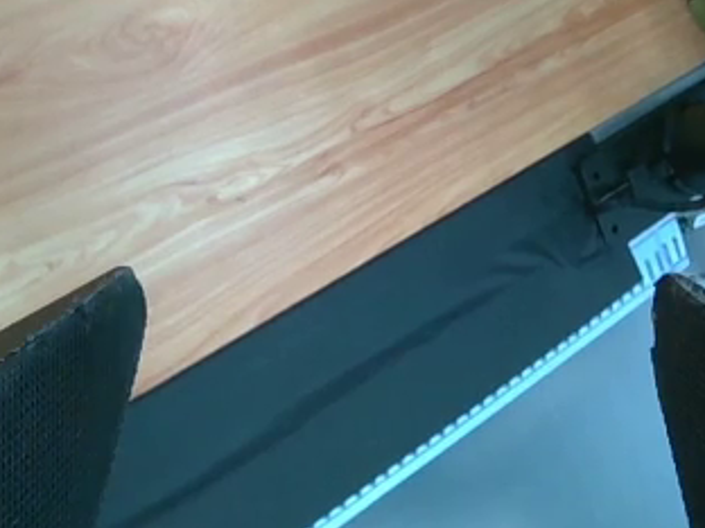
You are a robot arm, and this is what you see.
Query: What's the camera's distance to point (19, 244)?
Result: 17.0 inches or so.
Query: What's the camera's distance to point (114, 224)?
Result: 17.8 inches or so.
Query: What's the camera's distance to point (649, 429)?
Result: 25.1 inches or so.
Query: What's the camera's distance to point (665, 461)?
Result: 25.5 inches or so.
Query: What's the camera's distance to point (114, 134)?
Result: 17.5 inches or so.
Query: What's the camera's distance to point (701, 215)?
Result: 25.3 inches or so.
